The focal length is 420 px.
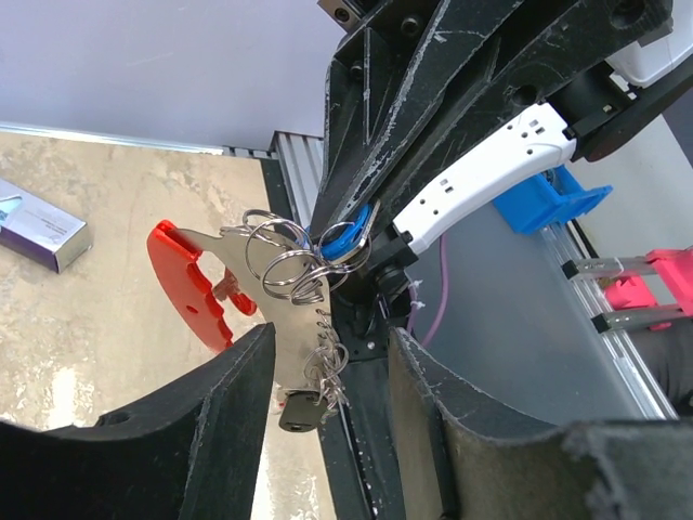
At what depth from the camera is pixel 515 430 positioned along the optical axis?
0.226 feet

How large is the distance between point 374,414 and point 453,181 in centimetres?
28.0

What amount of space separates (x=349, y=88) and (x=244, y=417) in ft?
0.424

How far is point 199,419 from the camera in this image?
74 millimetres

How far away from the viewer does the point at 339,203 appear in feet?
0.452

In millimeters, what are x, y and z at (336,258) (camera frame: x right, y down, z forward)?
(-6, -2, 151)

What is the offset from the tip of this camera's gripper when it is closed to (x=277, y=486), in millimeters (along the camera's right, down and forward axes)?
(-67, 196, 266)

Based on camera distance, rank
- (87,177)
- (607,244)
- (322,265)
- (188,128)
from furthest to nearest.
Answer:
(607,244), (188,128), (87,177), (322,265)

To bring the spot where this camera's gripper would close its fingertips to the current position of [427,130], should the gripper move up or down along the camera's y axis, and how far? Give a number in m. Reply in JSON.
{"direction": "up", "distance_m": 0.067}

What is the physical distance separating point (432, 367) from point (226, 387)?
5.0 cm

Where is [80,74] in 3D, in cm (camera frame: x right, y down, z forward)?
(-34.1, -23.6, 52.1)

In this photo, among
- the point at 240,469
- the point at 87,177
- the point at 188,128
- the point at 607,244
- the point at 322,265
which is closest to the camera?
the point at 240,469

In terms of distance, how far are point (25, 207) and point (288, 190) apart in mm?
327

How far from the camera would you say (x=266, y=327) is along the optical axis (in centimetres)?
13.8

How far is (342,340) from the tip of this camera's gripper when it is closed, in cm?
37.8

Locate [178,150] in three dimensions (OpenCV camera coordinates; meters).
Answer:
(-0.257, -0.166, 0.614)

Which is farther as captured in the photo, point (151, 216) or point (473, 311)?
point (473, 311)

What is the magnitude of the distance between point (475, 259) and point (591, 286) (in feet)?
0.878

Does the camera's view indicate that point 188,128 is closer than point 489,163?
No

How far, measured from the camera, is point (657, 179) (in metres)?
1.884

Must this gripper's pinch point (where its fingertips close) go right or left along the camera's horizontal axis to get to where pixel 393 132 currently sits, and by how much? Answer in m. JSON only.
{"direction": "right", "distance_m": 0.020}

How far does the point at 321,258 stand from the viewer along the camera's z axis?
15.3 centimetres

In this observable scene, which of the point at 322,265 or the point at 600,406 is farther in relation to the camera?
the point at 600,406

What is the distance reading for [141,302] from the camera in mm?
459

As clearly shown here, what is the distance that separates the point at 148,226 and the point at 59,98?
0.211 metres

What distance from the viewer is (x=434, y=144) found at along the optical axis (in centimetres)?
13.5

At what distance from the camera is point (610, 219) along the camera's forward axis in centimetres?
210.6
